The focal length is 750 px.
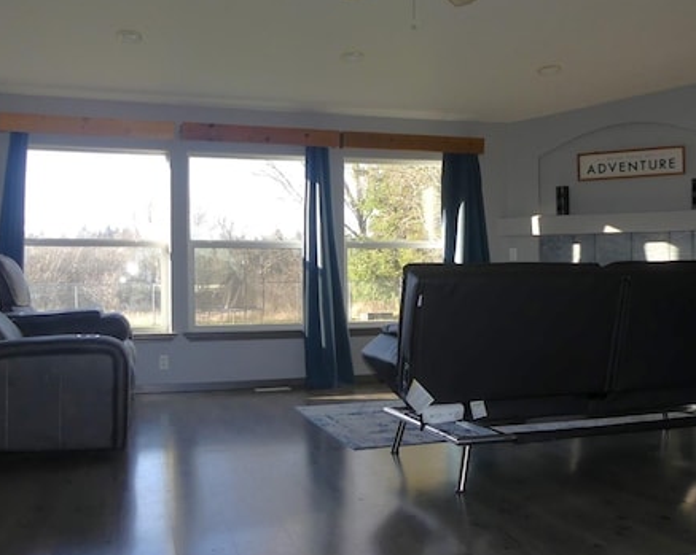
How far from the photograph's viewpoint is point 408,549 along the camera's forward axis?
2.41m

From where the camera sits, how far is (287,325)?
687cm

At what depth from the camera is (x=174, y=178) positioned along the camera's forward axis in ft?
21.7

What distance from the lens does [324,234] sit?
6758 mm

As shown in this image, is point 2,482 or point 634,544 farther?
point 2,482

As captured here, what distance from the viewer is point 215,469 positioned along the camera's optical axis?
3585 millimetres

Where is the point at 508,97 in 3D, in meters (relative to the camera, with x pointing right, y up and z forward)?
(1.42, 1.59, 6.52)

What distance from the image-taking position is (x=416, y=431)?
4301 mm

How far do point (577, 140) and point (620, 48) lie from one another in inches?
66.3

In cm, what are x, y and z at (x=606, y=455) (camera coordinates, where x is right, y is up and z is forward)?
(131, -90, 372)

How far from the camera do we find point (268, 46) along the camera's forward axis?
530 centimetres

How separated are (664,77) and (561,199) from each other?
145 cm

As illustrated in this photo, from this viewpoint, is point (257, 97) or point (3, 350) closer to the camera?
point (3, 350)

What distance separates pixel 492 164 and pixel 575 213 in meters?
0.96

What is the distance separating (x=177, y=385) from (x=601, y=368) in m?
4.16

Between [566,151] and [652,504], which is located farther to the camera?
[566,151]

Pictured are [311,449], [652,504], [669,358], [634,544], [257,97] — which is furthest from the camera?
[257,97]

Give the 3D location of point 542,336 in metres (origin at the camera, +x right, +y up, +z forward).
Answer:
(0.83, -0.25, 3.13)

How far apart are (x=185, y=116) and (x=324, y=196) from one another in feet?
4.54

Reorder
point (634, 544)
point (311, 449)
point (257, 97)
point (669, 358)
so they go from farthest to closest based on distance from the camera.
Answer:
point (257, 97)
point (311, 449)
point (669, 358)
point (634, 544)

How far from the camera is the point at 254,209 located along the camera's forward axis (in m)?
6.89

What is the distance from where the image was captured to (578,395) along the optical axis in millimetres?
3351

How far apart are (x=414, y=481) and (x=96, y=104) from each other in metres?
4.63
